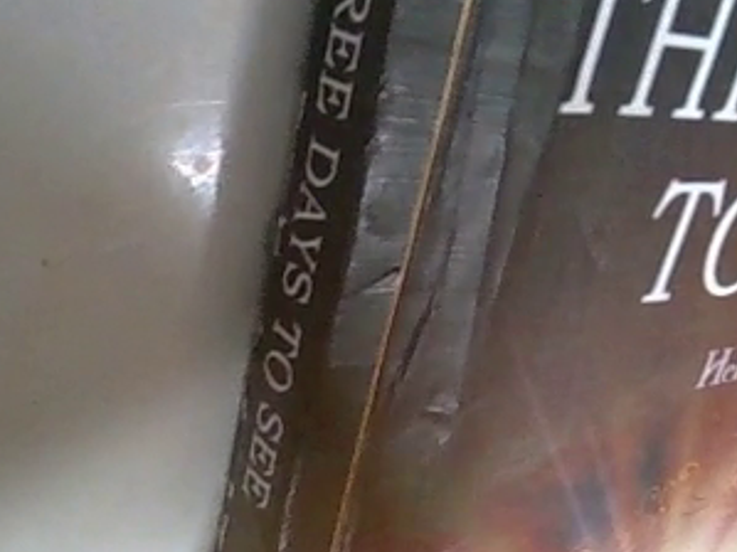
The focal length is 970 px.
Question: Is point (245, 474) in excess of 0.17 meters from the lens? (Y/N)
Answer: N

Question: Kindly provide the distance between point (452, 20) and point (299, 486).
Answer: 0.038 meters

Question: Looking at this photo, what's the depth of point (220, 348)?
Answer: Approximately 0.079 meters.

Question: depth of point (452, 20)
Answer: I'd say 0.068 meters.

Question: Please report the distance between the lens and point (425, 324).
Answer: 0.079 meters from the camera.

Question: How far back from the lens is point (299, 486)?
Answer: About 0.078 meters from the camera.

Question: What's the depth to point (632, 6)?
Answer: It's about 0.078 meters away.

